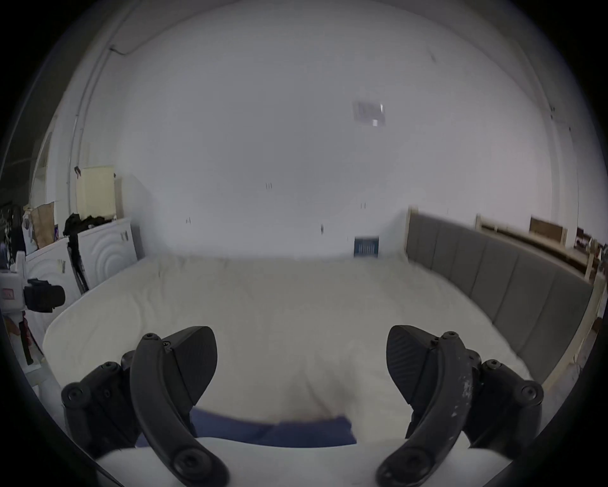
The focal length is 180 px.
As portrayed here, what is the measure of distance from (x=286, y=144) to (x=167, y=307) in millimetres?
1094

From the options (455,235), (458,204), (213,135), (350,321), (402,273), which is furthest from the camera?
(458,204)

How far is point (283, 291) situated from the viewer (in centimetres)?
74.8

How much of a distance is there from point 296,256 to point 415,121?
1333mm

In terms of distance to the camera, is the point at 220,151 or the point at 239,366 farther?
the point at 220,151

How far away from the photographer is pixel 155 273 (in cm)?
83.3

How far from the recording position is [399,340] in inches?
3.27

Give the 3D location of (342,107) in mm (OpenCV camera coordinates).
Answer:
(251, -897, 946)

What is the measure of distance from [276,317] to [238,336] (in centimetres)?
15.0

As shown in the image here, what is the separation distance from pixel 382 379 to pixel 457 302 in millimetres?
449

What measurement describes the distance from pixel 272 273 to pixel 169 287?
0.55m

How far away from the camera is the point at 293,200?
112.6cm

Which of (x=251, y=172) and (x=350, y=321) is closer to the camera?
(x=350, y=321)

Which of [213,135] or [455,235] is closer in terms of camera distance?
[455,235]

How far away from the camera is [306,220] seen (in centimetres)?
115.8

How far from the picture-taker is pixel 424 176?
1.06m

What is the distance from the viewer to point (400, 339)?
0.08 meters

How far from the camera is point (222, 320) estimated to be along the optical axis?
54.4 cm

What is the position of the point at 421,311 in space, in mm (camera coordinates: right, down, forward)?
(429, 247, 537)

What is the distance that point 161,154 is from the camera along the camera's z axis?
1.01 meters

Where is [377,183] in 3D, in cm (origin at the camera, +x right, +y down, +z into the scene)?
(48.7, -40.2, 108.8)

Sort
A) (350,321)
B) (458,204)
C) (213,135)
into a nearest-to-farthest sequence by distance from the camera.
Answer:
(350,321) → (213,135) → (458,204)

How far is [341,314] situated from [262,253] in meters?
0.78
